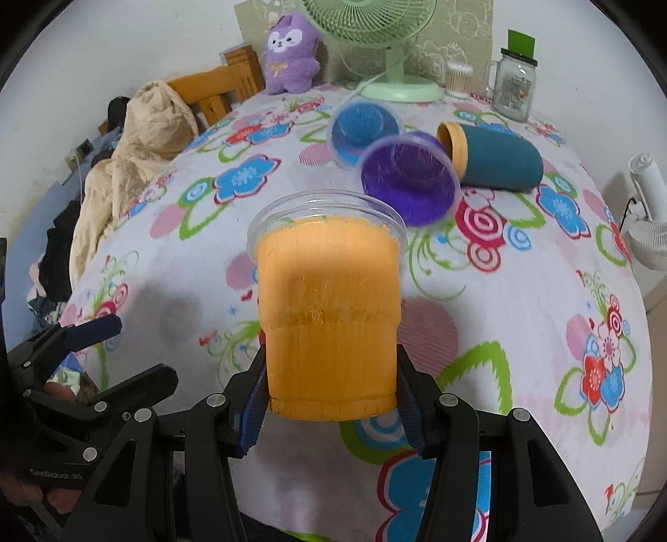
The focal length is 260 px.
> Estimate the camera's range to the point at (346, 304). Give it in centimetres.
approx. 8.6 centimetres
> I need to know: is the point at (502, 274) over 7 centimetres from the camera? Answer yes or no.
yes
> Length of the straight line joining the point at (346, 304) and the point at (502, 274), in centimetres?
approx. 14.8 centimetres
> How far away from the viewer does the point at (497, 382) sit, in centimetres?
approx. 12.7 centimetres
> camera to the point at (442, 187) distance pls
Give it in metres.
approx. 0.187 metres
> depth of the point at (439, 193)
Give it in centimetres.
approx. 19.0 centimetres
